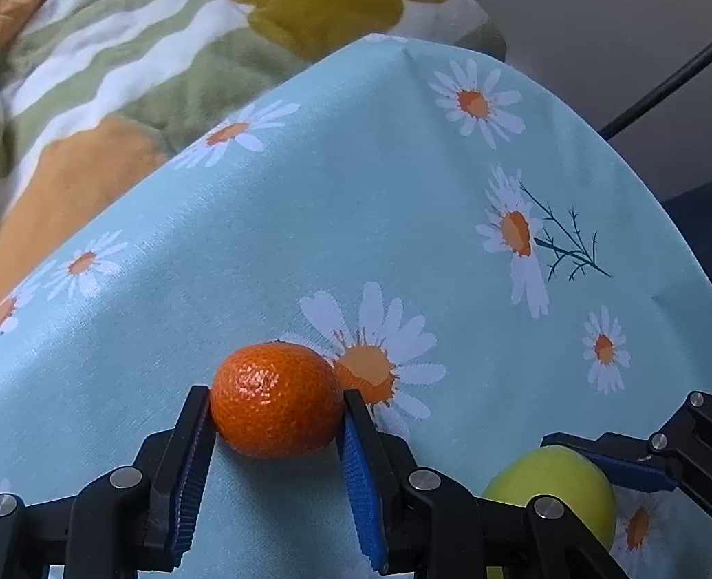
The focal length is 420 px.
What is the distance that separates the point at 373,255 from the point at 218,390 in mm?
80

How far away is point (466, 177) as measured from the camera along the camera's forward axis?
0.610 feet

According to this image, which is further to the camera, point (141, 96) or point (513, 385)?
point (141, 96)

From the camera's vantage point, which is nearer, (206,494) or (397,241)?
(206,494)

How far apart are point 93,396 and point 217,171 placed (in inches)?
3.79

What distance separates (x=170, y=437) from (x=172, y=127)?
0.303 meters

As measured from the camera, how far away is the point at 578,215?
8.04 inches

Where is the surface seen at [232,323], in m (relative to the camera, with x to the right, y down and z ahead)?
(-0.041, 0.011, 0.137)

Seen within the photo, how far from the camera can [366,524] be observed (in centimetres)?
7.7

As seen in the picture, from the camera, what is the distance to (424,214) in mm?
173

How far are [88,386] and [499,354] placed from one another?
0.497ft

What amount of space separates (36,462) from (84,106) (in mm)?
351

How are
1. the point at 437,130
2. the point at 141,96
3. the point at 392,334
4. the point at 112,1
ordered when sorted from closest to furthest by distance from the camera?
the point at 392,334 < the point at 437,130 < the point at 141,96 < the point at 112,1

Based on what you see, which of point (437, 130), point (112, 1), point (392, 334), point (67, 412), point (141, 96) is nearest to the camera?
point (67, 412)

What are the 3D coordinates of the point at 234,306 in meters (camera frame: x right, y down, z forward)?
(-0.040, 0.006, 0.138)

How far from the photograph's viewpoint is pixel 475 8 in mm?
377

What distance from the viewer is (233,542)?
0.114m

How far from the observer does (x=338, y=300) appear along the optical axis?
0.492 feet

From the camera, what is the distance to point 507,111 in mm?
208

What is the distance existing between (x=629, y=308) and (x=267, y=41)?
35.4 cm

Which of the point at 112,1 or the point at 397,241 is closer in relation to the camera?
the point at 397,241

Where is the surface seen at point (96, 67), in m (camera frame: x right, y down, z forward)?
(-0.262, -0.240, 0.342)

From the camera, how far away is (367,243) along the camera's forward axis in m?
0.160
